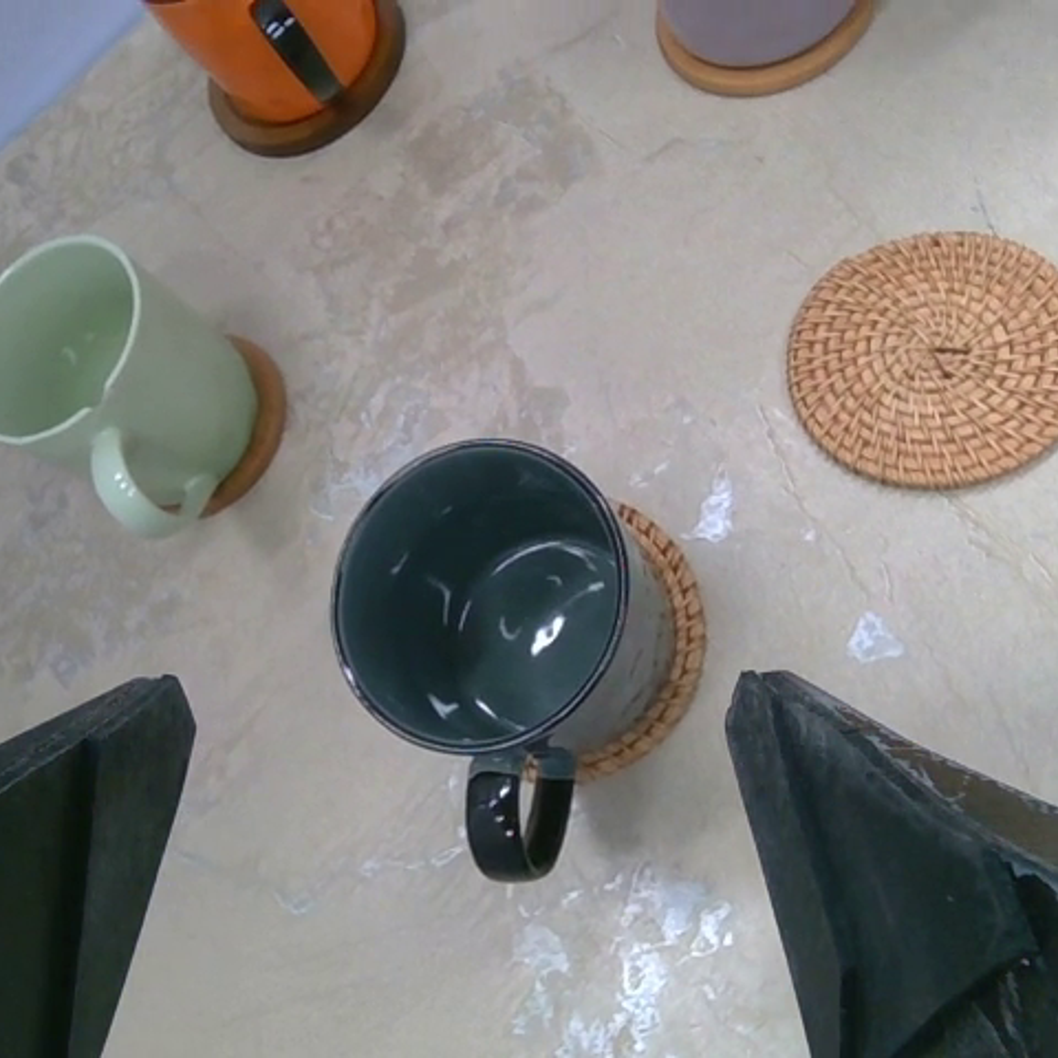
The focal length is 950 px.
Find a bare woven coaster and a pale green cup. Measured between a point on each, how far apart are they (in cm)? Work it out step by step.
Bare woven coaster: at (942, 336), depth ~ 32.9 cm
Pale green cup: at (117, 373), depth ~ 33.9 cm
Gap in the image plane ~ 29.2 cm
Depth gap = 33.9 - 32.9 = 1.0 cm
Total distance = sqrt(gap in the image plane**2 + depth gap**2) = sqrt(29.2**2 + 1.0**2) = 29.2 cm
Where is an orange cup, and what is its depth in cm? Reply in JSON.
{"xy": [281, 49], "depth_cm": 38.5}
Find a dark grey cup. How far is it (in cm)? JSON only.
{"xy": [501, 618], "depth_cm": 34.8}
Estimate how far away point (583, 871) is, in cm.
32.6
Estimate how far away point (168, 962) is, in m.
0.372
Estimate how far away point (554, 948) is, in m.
0.323
